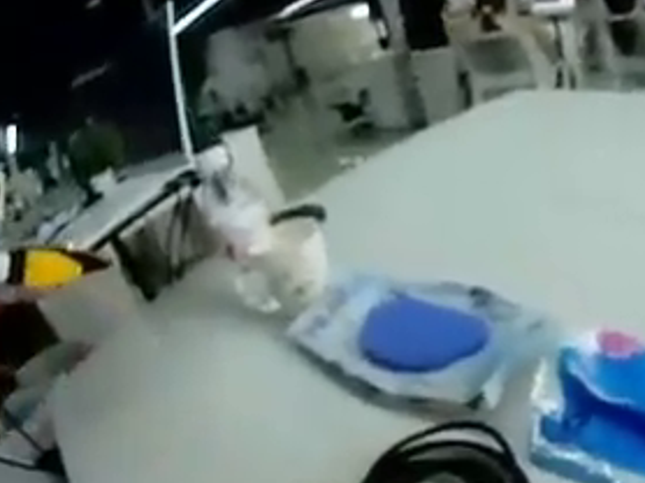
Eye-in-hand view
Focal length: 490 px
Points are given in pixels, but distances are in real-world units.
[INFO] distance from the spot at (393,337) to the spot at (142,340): 14.4 inches.
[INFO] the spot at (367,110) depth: 175.2 inches.
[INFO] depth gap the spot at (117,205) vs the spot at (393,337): 13.2 inches.
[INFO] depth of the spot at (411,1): 129.1 inches.
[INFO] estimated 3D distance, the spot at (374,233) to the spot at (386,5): 169.8 inches.
